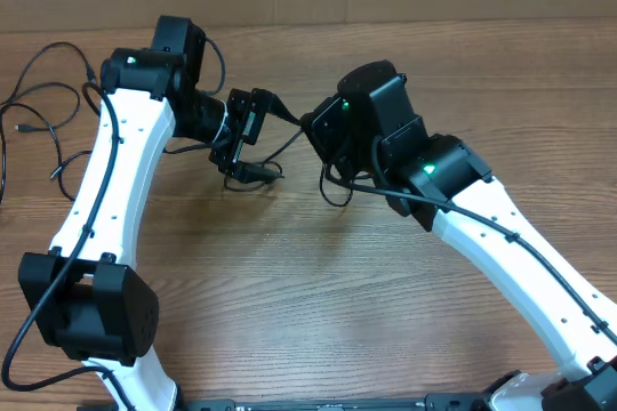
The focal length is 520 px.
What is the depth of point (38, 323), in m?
0.470
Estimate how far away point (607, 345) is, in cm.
40.3
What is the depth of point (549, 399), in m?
0.458
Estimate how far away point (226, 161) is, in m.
0.650
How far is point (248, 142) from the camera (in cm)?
65.4
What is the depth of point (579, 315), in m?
0.416
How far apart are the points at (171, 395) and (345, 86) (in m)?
0.451
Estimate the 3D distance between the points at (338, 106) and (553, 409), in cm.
38.1
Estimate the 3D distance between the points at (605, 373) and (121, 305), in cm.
38.4
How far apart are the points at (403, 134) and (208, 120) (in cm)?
24.0
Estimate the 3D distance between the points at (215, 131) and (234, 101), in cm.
6.2
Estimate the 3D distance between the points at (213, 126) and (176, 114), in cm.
8.2
